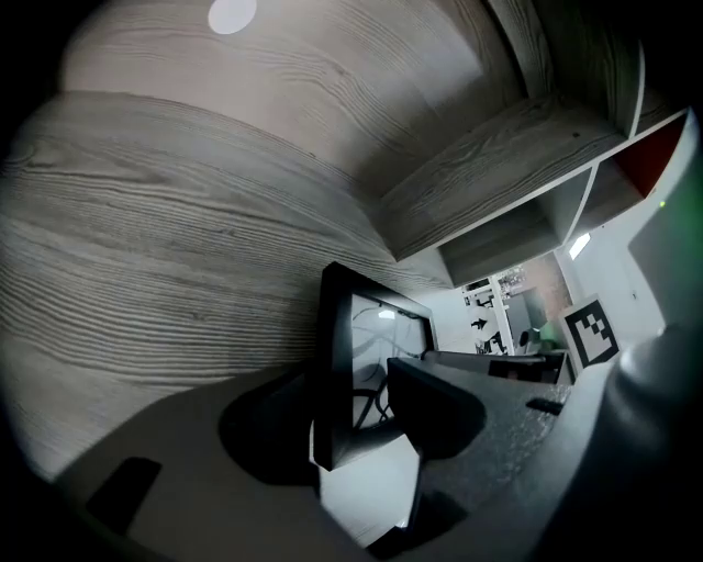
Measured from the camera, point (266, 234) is 10.5 cm away.
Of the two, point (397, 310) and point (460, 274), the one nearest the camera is point (397, 310).
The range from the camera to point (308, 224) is 13.4 cm.
